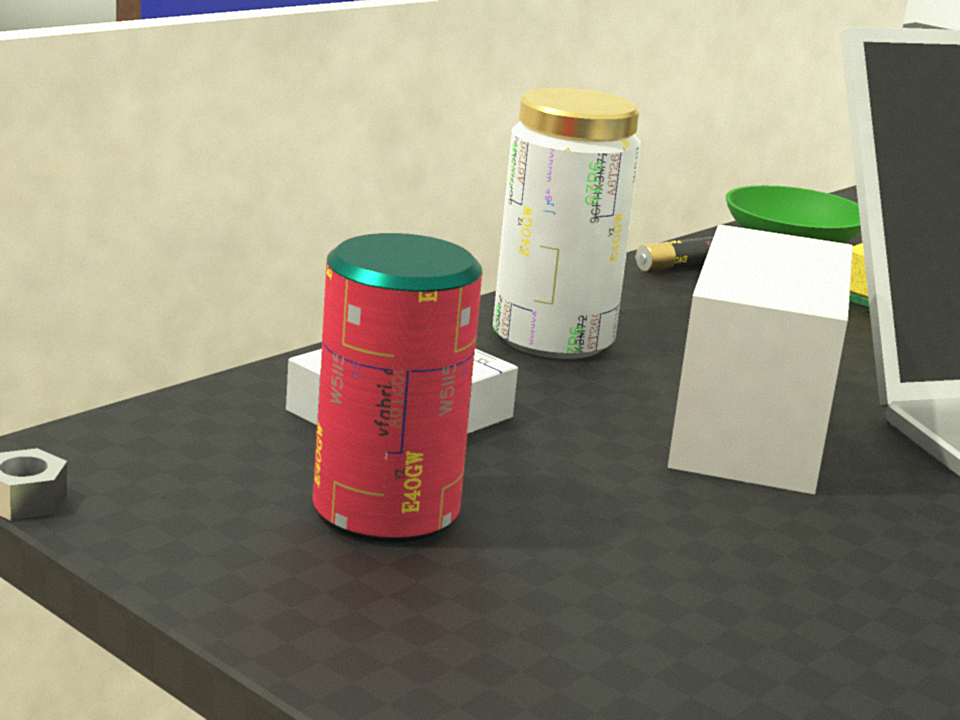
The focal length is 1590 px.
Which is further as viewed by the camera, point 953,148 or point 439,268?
point 953,148

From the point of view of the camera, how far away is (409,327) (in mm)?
647

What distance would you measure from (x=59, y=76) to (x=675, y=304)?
43.2cm

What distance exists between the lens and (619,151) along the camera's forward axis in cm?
86.5

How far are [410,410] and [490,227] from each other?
31.39 inches

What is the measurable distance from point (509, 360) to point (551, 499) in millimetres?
171

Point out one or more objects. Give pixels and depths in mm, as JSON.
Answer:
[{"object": "can", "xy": [395, 385], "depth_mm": 657}, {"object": "box", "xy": [762, 359], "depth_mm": 753}]

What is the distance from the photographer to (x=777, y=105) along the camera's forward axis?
1.764 metres

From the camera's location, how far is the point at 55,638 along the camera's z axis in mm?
1203

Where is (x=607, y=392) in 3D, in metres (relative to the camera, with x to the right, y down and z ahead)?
(0.070, 0.018, 0.868)

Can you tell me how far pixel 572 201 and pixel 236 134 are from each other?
1.307 feet

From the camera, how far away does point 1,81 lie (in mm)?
1018

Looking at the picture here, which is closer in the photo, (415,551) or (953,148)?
(415,551)

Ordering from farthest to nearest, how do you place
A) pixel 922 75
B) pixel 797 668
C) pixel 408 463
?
pixel 922 75 > pixel 408 463 > pixel 797 668

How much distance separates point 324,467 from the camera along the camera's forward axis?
2.254 feet

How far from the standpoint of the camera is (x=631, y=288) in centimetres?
103.5

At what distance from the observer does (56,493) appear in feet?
2.246

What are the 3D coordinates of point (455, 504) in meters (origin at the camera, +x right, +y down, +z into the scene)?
(-0.011, 0.064, 0.700)
